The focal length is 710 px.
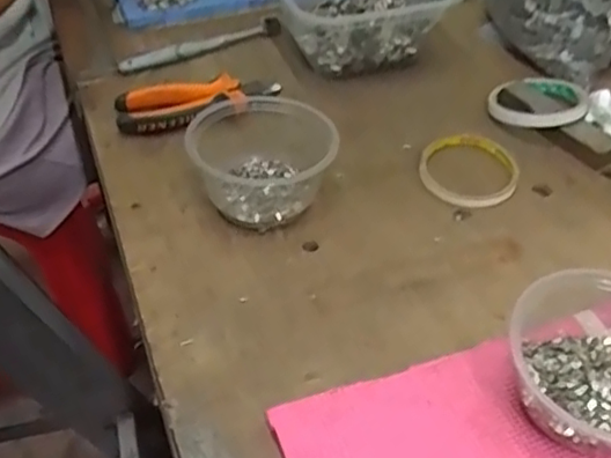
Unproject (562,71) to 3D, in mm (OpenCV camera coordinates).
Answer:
(256, -157, 718)

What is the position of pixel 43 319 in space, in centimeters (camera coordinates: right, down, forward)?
(-31.5, 10.9, 83.8)

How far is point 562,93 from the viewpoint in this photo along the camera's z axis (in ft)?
2.28

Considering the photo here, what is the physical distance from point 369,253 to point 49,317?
0.48 metres

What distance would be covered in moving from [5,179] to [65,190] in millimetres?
85

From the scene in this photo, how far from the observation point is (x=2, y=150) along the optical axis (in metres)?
0.88

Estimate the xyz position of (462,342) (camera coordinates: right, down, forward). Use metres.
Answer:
(0.106, 0.077, 0.481)

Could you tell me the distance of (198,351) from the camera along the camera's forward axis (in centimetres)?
47.7

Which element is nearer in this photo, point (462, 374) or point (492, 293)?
point (462, 374)

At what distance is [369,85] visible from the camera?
71.1 cm

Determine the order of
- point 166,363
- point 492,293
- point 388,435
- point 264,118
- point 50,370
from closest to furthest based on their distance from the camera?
point 388,435 < point 166,363 < point 492,293 < point 264,118 < point 50,370

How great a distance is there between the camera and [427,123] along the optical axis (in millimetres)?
656

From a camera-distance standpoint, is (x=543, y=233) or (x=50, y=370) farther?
(x=50, y=370)

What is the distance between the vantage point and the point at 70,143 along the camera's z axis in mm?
918

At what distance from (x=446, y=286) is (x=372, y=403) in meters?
0.12

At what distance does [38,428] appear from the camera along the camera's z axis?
3.396 feet

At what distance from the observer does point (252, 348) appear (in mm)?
482

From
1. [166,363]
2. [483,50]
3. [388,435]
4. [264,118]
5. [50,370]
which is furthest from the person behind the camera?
[50,370]

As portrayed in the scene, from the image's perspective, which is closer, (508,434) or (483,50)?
(508,434)

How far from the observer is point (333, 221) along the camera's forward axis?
1.855 feet

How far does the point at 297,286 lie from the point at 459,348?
0.12 metres

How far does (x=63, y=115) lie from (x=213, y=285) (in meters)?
0.50

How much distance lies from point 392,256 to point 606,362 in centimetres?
16.9
